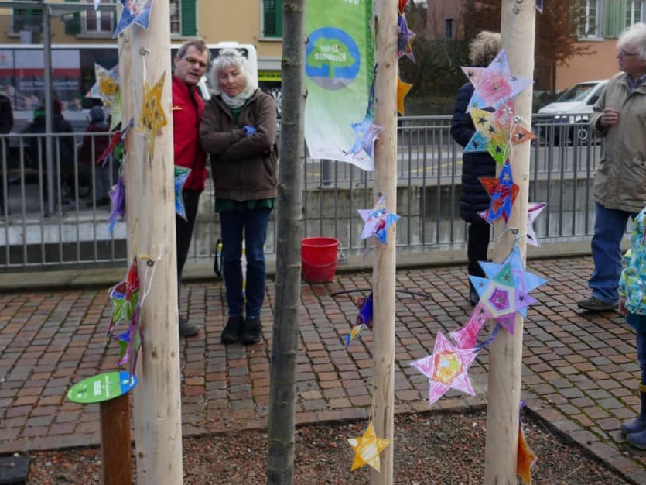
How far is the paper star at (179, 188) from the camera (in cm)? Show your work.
Opposite edges: (182, 167), (177, 215)
Physical span ≈ 18.0 cm
Apparent span = √((182 - 177)² + (215 - 167)²) = 48 px
Focal length ≈ 760 px
Depth = focal length × physical span / apparent span = 760 × 18.0 / 48 = 285.0 cm
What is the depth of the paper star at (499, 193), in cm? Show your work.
Opposite edges: (506, 161), (504, 221)
Physical span ≈ 20.2 cm
Apparent span = √((506 - 504)² + (221 - 161)²) = 60 px
Depth = focal length × physical span / apparent span = 760 × 20.2 / 60 = 255.9 cm
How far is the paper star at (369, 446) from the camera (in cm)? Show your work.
Opposite edges: (370, 422), (370, 468)
Physical span ≈ 17.6 cm
Apparent span = 468 - 422 = 46 px
Depth = focal length × physical span / apparent span = 760 × 17.6 / 46 = 290.8 cm
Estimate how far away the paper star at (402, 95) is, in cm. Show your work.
Opposite edges: (404, 81), (401, 116)
Physical span ≈ 13.6 cm
Apparent span = √((404 - 401)² + (116 - 81)²) = 35 px
Depth = focal length × physical span / apparent span = 760 × 13.6 / 35 = 295.3 cm
